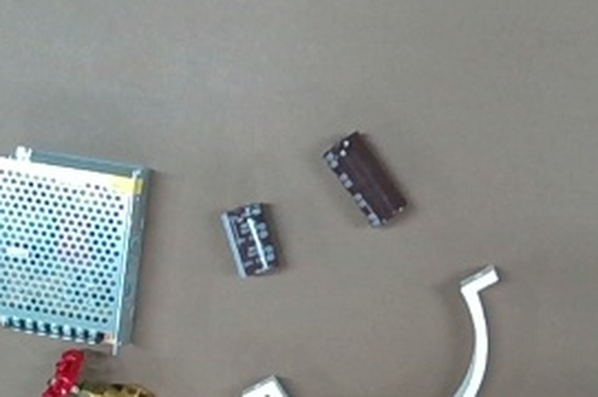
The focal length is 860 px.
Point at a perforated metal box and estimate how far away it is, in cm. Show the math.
Pixel: (62, 215)
Edges: (52, 335), (71, 158)
Span in the image = √((71 - 52)² + (335 - 158)²) = 178 px
Real span ≈ 12.4 cm
Depth = focal length × real span / span in the image = 860 × 12.4 / 178 = 59.9 cm
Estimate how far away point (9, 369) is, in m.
0.639
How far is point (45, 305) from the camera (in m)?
0.594
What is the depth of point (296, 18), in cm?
58.2
